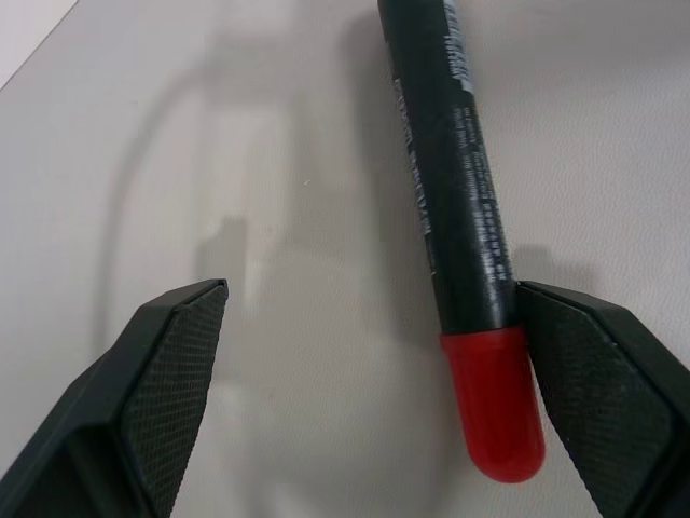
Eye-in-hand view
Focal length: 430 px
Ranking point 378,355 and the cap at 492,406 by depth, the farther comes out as point 378,355.
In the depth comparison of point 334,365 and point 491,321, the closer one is point 491,321.
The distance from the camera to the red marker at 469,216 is 0.09 m.
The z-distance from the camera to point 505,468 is 0.09 m.
